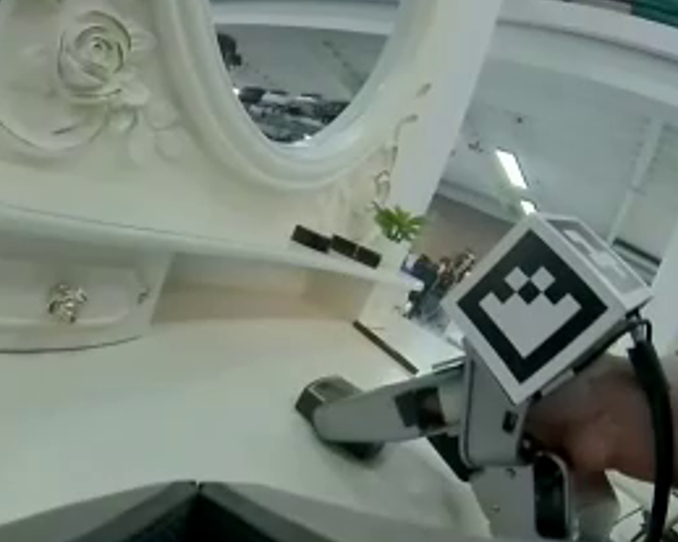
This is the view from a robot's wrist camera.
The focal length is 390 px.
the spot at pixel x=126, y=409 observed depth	18.7 cm.
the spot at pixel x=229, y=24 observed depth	375.9 cm.
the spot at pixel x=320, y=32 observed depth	340.2 cm.
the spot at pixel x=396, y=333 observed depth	68.8 cm.
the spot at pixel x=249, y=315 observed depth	43.1 cm.
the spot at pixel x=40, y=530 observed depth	5.7 cm.
